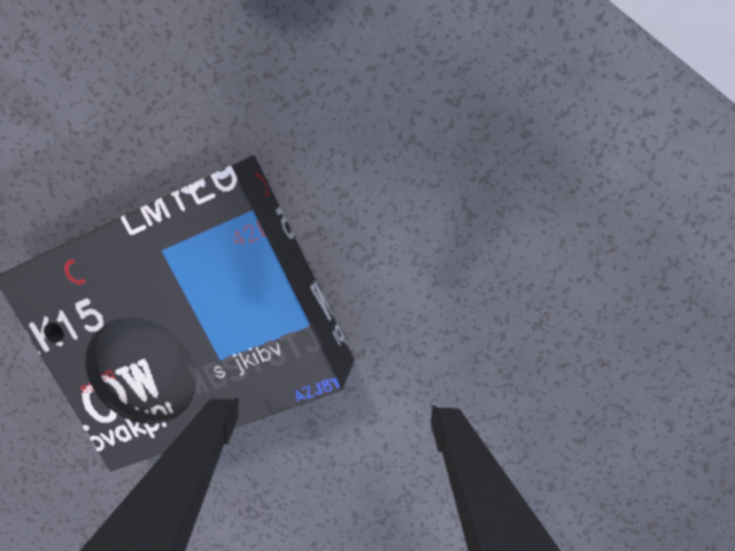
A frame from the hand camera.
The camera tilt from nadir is 20 deg.
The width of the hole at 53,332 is 7 mm.
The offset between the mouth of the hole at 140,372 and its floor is 7 mm.
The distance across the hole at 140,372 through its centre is 37 mm.
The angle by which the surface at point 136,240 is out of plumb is 90 deg.
